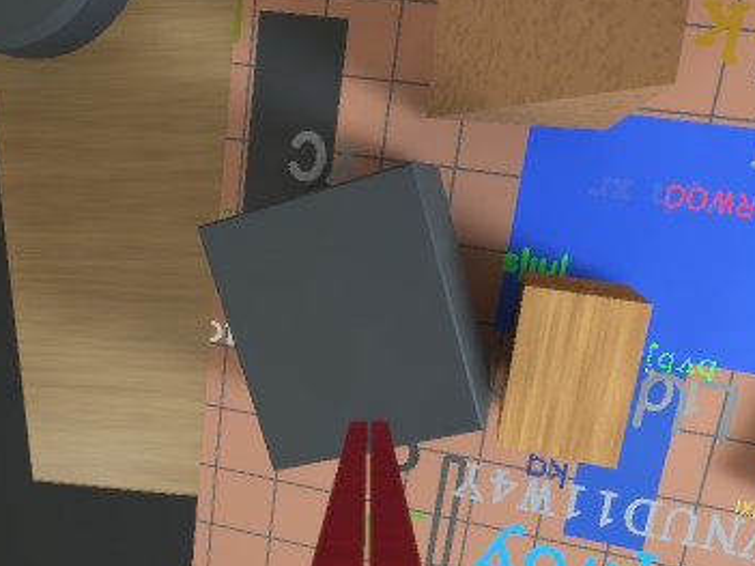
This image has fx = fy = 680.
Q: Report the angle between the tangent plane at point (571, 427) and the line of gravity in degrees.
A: 90
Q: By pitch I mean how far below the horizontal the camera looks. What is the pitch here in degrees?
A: 77
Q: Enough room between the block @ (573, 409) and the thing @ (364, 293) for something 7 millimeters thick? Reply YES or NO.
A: NO
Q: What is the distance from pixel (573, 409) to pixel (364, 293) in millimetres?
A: 65
